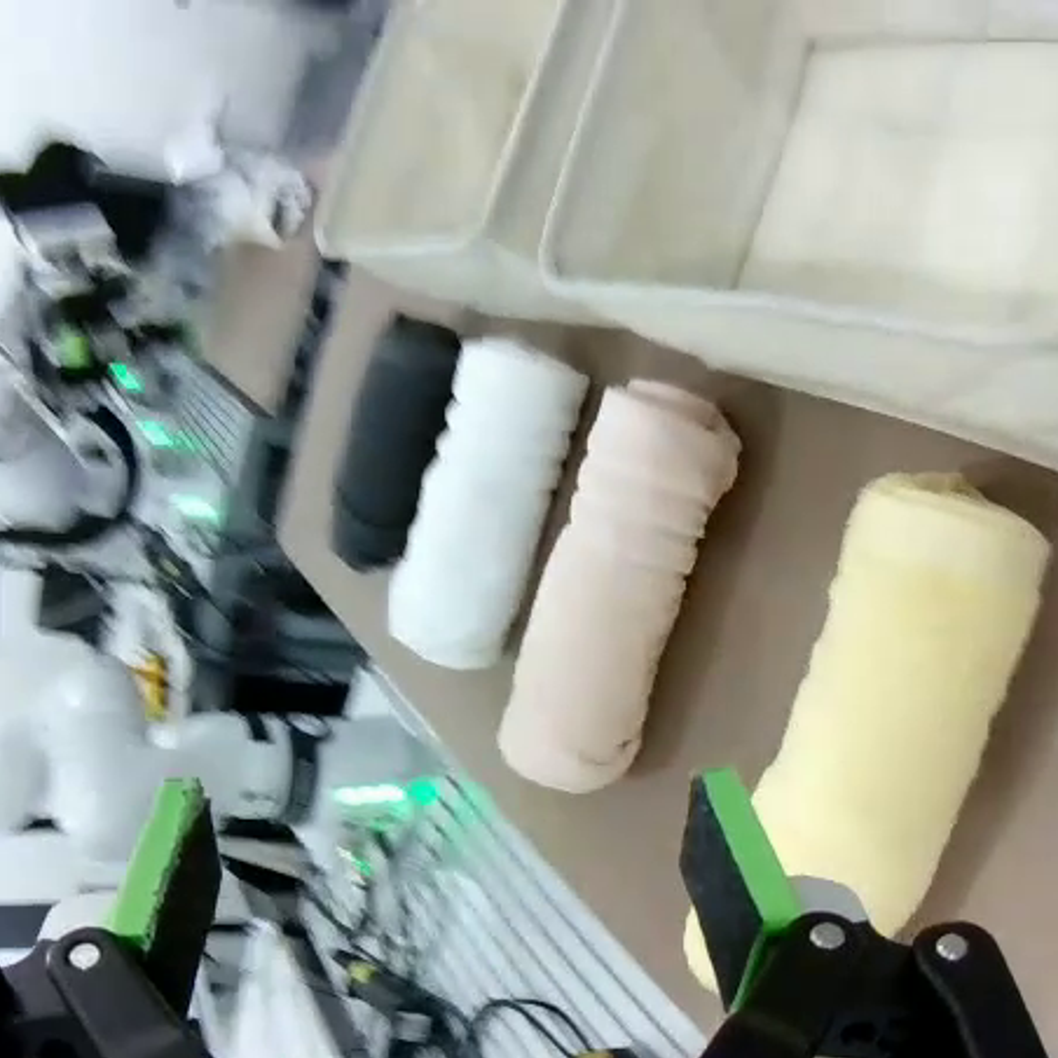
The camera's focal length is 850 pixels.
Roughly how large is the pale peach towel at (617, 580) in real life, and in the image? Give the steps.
True size ≈ 21.2 cm
Edges: (545, 785), (684, 393)
Size in pixels = √((684 - 545)² + (785 - 393)²) = 416 px
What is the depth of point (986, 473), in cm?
30.1
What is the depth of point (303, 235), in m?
1.754
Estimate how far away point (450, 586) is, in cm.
51.8
